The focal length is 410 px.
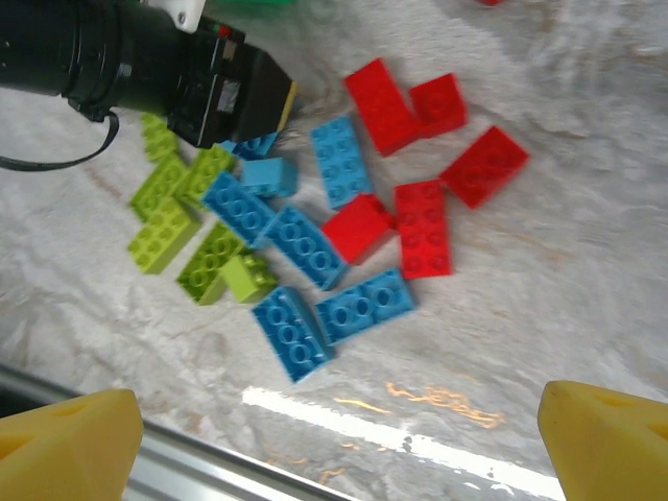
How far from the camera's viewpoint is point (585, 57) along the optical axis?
26.3cm

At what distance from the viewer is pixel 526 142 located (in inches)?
10.63

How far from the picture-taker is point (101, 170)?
1.307 ft

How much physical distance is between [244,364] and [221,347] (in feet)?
0.084

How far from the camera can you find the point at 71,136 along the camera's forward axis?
41.8 centimetres

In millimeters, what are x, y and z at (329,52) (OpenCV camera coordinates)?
(-5, -160, 327)

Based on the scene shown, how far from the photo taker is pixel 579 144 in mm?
259

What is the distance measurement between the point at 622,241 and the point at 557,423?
0.208 m

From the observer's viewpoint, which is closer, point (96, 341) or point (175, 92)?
point (175, 92)

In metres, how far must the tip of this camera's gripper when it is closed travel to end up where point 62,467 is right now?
0.054

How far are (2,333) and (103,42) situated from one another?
38.5 cm

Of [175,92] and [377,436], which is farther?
[377,436]

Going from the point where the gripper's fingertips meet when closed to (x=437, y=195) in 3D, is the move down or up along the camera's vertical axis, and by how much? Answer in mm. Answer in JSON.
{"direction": "up", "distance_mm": 72}

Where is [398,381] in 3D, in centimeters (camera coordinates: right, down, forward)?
(4.4, 9.1, 28.3)

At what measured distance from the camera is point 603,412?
0.240ft

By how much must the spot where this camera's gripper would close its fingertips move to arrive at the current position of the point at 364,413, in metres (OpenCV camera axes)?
(0.020, 0.080, 0.196)

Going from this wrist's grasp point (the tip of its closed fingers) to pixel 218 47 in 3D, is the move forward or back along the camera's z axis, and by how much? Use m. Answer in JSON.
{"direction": "forward", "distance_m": 0.119}

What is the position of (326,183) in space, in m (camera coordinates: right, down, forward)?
(-0.007, -0.049, 0.296)

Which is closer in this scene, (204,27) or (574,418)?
(574,418)

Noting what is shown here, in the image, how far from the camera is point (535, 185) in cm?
26.6

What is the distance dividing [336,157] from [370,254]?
0.244ft

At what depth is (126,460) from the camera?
0.088 m

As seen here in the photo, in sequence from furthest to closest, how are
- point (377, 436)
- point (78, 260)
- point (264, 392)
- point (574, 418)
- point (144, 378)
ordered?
point (78, 260) → point (144, 378) → point (264, 392) → point (377, 436) → point (574, 418)

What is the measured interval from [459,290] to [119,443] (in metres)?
0.231

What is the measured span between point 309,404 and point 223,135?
7.88 inches

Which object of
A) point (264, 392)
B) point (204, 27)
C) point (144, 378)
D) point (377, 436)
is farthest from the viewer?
point (144, 378)

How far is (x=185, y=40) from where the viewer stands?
0.725ft
